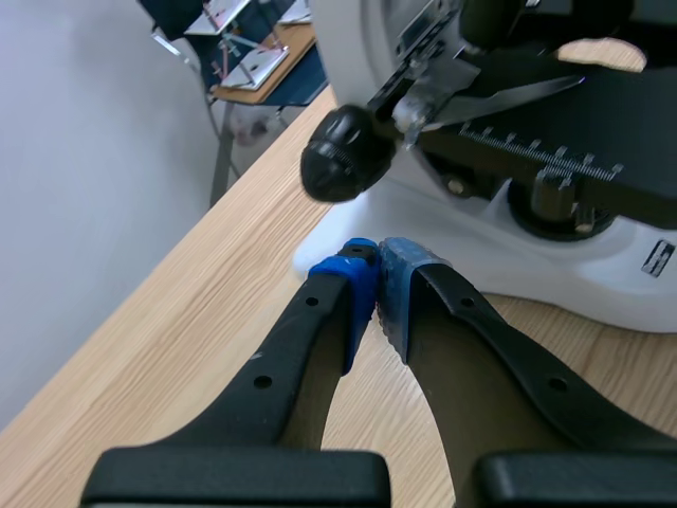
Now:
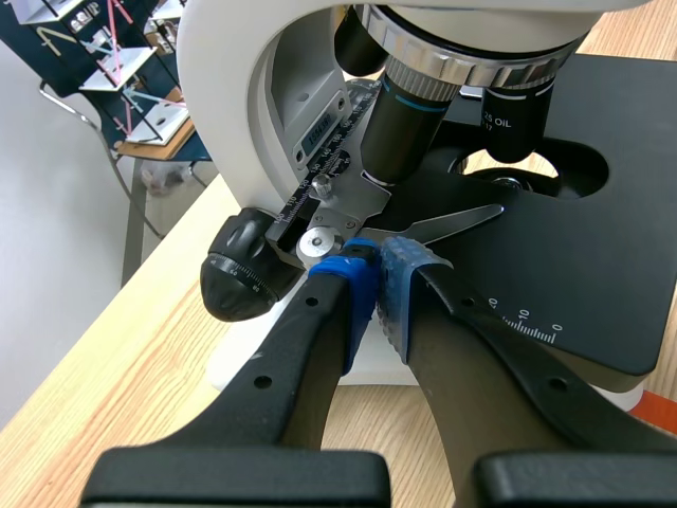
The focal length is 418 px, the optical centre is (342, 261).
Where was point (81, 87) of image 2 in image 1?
[186, 31]
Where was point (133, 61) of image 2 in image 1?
[234, 7]
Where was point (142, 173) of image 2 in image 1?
[231, 121]
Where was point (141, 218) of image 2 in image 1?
[227, 161]
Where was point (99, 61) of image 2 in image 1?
[205, 5]
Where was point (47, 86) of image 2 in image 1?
[158, 29]
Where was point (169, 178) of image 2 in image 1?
[255, 127]
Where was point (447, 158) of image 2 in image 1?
[537, 48]
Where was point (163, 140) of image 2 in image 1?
[255, 85]
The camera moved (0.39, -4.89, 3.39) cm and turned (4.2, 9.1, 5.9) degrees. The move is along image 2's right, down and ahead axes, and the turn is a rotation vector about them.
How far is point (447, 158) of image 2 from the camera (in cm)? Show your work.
Match in image 1: (537, 48)
Lens distortion: small
Without the rotation = (537, 48) rotated by (-4.2, -9.1, -5.9) degrees = (437, 81)
Shift in y = 81 - 158 = -77 px
Pixels from centre = 81 - 261 = -180 px
Depth = (focal length × move down - pixels from centre × move ahead) / shift = (418 × (-4.89) - (-180) × 3.39) / (-77) = (-2044.02 - (-610.2)) / (-77) = -1433.82 / (-77) = 18.6 cm
